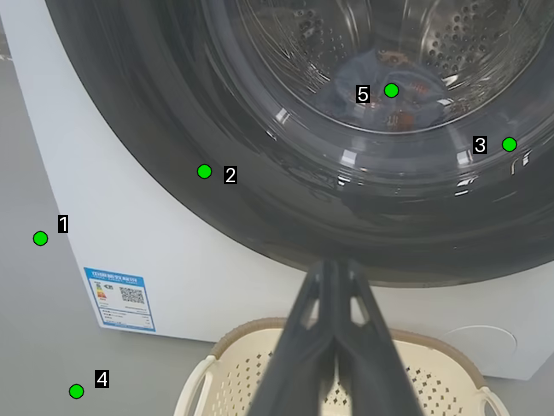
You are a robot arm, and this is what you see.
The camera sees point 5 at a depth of forty-one centimetres.
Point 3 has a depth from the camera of thirty-one centimetres.
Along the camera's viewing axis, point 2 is thirty-three centimetres out.
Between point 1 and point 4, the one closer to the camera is point 4.
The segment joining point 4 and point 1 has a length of twenty-seven centimetres.
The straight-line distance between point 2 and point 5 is twenty-one centimetres.
